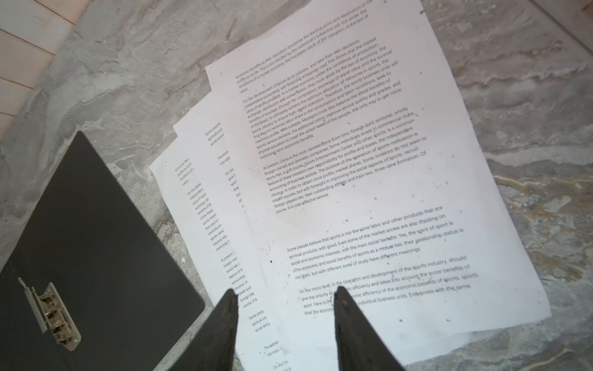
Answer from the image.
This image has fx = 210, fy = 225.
Prompt: Turn the image a quarter turn counterclockwise. Which of the black folder or the metal clip would then be further right?
Response: The metal clip.

Prompt: If the black folder gets towed away from the middle of the image, which side goes last, left or right?
Response: Right.

Prompt: Which way should I slide the picture under the crop box to centre the black folder, right or left?
Response: Right.

